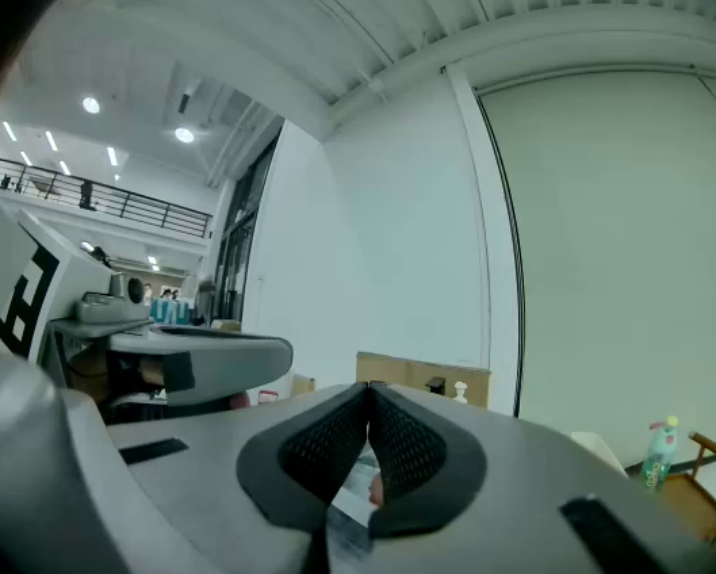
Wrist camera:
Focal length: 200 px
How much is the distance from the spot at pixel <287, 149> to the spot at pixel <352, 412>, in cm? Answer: About 309.1 centimeters
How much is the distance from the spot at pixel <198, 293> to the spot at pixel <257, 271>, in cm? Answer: About 307.9 centimeters
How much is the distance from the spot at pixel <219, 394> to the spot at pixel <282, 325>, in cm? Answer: About 155.8 centimeters
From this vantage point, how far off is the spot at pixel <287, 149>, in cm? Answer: About 234.8 centimeters
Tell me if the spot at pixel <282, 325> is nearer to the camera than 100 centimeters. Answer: No
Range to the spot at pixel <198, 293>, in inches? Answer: About 153.6 inches
